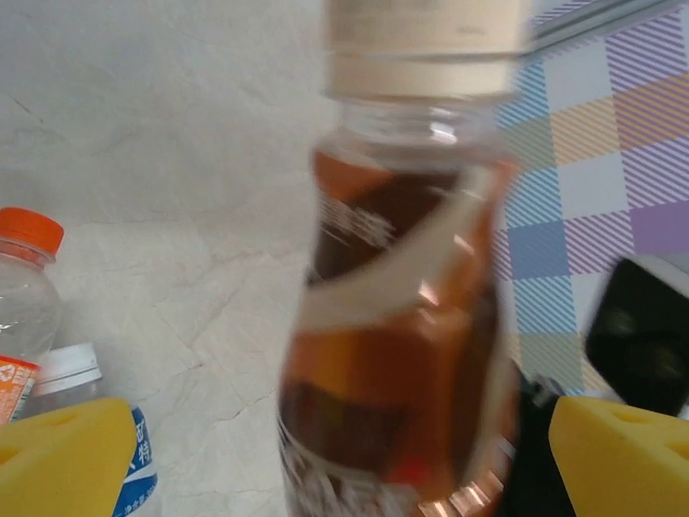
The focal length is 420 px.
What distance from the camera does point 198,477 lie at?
304mm

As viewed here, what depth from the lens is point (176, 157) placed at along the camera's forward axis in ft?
1.05

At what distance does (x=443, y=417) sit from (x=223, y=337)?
279mm

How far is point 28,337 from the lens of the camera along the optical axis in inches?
7.65

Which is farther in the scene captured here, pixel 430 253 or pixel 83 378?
pixel 83 378

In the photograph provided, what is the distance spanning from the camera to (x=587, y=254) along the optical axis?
645 millimetres

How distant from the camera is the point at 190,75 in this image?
33.9 centimetres

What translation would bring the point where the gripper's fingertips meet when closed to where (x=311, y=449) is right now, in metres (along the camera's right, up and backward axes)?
(-0.007, -0.006, 0.002)

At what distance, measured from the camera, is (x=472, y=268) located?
0.07 meters

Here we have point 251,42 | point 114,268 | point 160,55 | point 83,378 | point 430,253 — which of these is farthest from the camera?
point 251,42

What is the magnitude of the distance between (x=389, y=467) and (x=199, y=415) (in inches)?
10.38

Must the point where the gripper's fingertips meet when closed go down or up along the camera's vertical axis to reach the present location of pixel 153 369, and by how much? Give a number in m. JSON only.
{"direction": "down", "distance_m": 0.040}

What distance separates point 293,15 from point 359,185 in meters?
0.46

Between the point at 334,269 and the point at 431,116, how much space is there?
3.2 cm

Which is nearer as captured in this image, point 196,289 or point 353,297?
point 353,297

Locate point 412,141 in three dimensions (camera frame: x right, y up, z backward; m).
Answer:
(0.012, 0.019, -0.069)

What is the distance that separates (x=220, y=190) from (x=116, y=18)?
13.8cm

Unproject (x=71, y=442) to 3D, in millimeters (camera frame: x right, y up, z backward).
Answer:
(-46, -32, -72)

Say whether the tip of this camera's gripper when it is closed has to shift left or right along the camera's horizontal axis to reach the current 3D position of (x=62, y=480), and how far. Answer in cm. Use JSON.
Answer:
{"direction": "left", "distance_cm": 4.7}

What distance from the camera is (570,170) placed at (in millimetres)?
663

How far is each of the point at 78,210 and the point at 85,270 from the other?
0.04 meters

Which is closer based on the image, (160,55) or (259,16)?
(160,55)

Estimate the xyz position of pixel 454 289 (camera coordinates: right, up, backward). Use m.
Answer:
(0.020, -0.005, -0.074)

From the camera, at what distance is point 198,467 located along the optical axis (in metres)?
0.30

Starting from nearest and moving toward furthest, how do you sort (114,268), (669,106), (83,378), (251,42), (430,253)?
(430,253) < (83,378) < (114,268) < (251,42) < (669,106)

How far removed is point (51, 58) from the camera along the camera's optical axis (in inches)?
10.24

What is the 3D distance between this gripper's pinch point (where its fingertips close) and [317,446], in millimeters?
8
